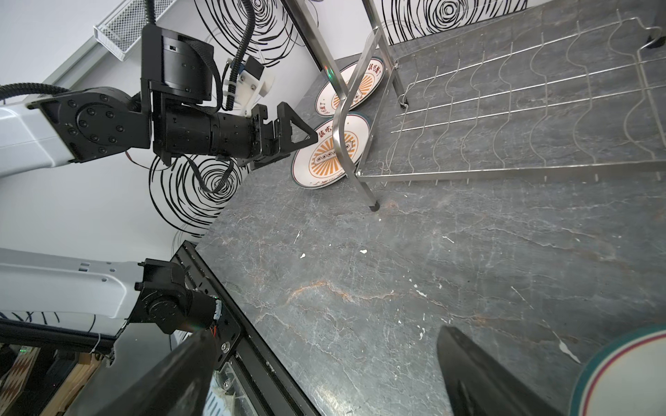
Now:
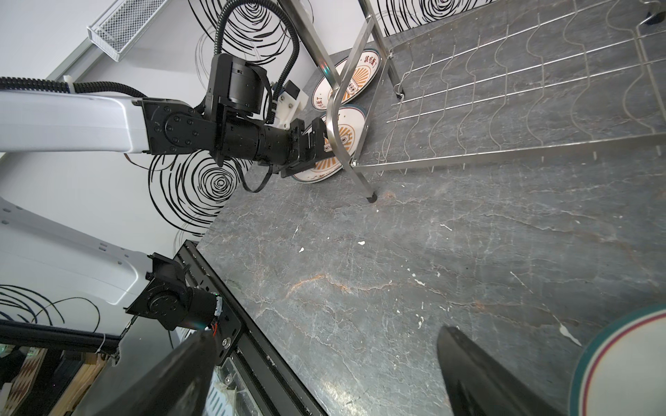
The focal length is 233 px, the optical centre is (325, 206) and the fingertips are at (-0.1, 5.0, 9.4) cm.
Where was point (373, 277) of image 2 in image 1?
[375, 286]
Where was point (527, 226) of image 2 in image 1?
[528, 242]
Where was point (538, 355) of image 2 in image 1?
[537, 371]
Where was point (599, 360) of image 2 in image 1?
[599, 377]
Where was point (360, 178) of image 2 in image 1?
[363, 186]
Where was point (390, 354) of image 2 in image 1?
[391, 364]
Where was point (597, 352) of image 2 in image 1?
[597, 371]
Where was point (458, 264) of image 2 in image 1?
[460, 277]
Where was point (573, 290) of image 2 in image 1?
[573, 307]
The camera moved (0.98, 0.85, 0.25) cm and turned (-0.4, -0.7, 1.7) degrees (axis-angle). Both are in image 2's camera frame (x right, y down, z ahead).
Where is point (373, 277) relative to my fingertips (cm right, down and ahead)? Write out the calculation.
Same point in image 1: (375, 286)
Lens distortion: small
Without the rotation = (375, 286) rotated by (0.4, 0.7, -1.7) degrees = (380, 283)
Shift in x = 380 - 373 = 7 px, too small to triangulate
Estimated depth ~ 31.5 cm
Right of the camera ~ 6.5 cm
Down from the camera ~ 8.9 cm
Offset = (right, down, depth) - fingertips = (6.5, 8.9, 31.5) - (-0.1, 5.0, 9.4) = (6.6, 3.9, 22.1) cm
Between the fingers? no
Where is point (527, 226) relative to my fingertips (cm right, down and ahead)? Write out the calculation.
Same point in image 1: (528, 242)
Lens distortion: small
Without the rotation = (528, 242) rotated by (0.4, 0.7, -1.7) degrees = (534, 235)
Shift in y = 235 - 226 = 9 px, too small to triangulate
Estimated depth ~ 24.7 cm
Right of the camera ~ 21.6 cm
Down from the camera ~ 2.0 cm
Offset = (right, down, depth) - fingertips = (21.6, 2.0, 24.7) - (-0.1, 5.0, 9.4) = (21.7, -3.0, 15.3) cm
Between the fingers? no
